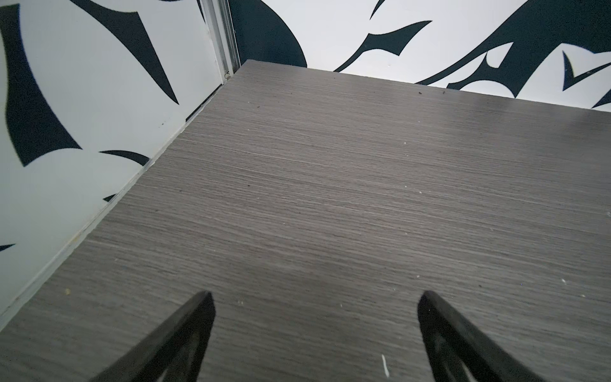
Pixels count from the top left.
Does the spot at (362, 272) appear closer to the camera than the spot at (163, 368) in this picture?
no
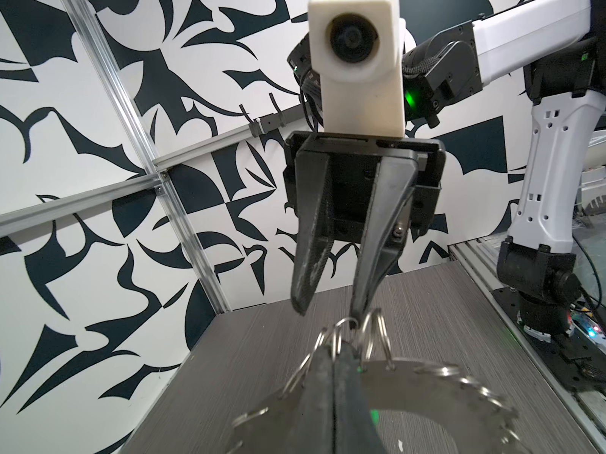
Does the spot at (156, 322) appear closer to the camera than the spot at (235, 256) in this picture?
yes
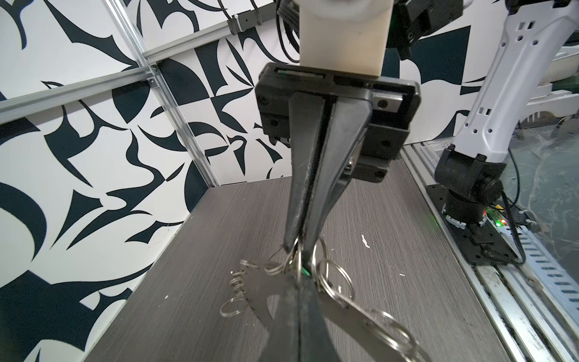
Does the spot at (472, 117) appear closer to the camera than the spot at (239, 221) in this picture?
yes
